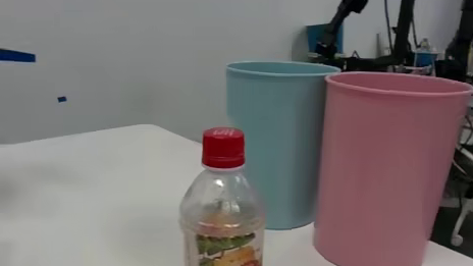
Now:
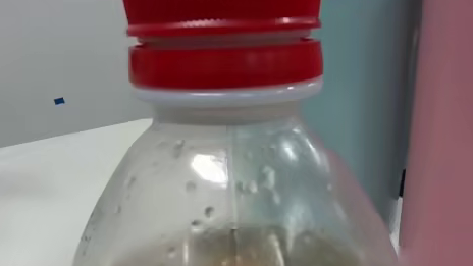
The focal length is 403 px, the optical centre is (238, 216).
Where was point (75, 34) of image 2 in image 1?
[80, 42]
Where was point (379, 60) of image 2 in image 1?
[306, 119]
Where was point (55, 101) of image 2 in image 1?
[58, 99]
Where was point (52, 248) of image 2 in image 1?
[98, 217]
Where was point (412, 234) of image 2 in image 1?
[319, 216]
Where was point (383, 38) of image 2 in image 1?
[308, 108]
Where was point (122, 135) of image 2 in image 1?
[127, 137]
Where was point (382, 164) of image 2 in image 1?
[308, 176]
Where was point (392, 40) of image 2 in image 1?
[313, 109]
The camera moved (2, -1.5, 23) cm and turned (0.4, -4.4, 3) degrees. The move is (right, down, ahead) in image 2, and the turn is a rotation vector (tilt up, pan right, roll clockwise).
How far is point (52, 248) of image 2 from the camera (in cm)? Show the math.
Match in image 1: (98, 217)
Lens distortion: small
With the camera's turn undone = (98, 217) rotated by (-0.4, 4.4, -3) degrees = (132, 226)
Disparity in x = 132 − 52 = 80 px
Pixels from centre = 132 − 238 = -106 px
Depth = (focal length × move right − pixels from centre × move ahead) ÷ disparity = (403 × 2 − (-106) × 23) ÷ 80 = (806 − (-2438)) ÷ 80 = 3244 ÷ 80 = 40.5 cm
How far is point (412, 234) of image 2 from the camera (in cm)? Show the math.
Match in image 1: (319, 216)
Lens distortion: small
With the camera's turn undone = (319, 216) rotated by (-0.4, 4.4, -3) degrees = (352, 214)
Disparity in x = 352 − 412 = -60 px
Pixels from centre = 352 − 238 = 114 px
Depth = (focal length × move right − pixels from centre × move ahead) ÷ disparity = (403 × 2 − 114 × 23) ÷ (-60) = (806 − 2622) ÷ (-60) = -1816 ÷ (-60) = 30.3 cm
